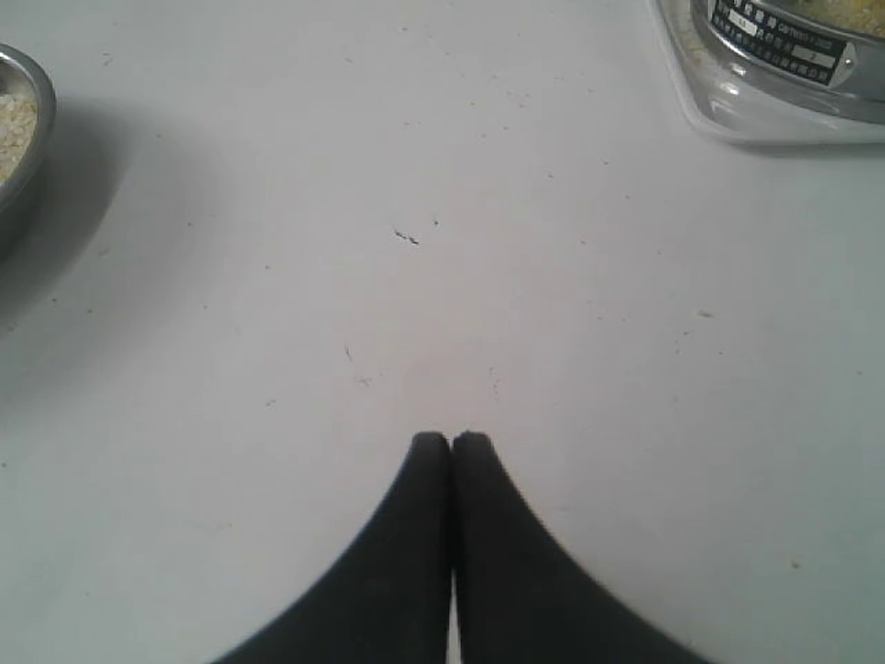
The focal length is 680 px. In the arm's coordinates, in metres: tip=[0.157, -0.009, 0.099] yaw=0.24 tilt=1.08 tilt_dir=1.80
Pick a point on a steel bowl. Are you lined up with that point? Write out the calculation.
Steel bowl: pixel (22, 76)
Spot straight below the gripper: (443, 651)
Gap right in the image ≈ -0.217 m
Gap up in the image ≈ 0.267 m
Image right, in the arm's axes = (cos(yaw), sin(yaw)) = (cos(0.24), sin(0.24)) = (0.971, 0.238)
Image up, in the arm's axes = (-sin(yaw), cos(yaw)) = (-0.238, 0.971)
Move = gap right × image right + gap up × image up = -0.217 × (0.971, 0.238) + 0.267 × (-0.238, 0.971) = (-0.274, 0.208) m
Target = tip + move = (0.157, -0.009) + (-0.274, 0.208) = (-0.117, 0.199) m
Length of the move = √((-0.274)² + 0.208²) = 0.344 m
Lined up (within 0.02 m)? 0.344 ≥ 0.02, so no
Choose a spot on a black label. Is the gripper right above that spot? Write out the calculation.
Black label: pixel (806, 54)
Spot straight below the gripper: (443, 651)
Gap right in the image ≈ 0.183 m
Gap up in the image ≈ 0.265 m
Image right, in the arm's axes = (cos(yaw), sin(yaw)) = (cos(0.24), sin(0.24)) = (0.971, 0.238)
Image up, in the arm's axes = (-sin(yaw), cos(yaw)) = (-0.238, 0.971)
Move = gap right × image right + gap up × image up = 0.183 × (0.971, 0.238) + 0.265 × (-0.238, 0.971) = (0.115, 0.301) m
Target = tip + move = (0.157, -0.009) + (0.115, 0.301) = (0.272, 0.292) m
Length of the move = √(0.115² + 0.301²) = 0.322 m
Lined up (within 0.02 m)? 0.322 ≥ 0.02, so no
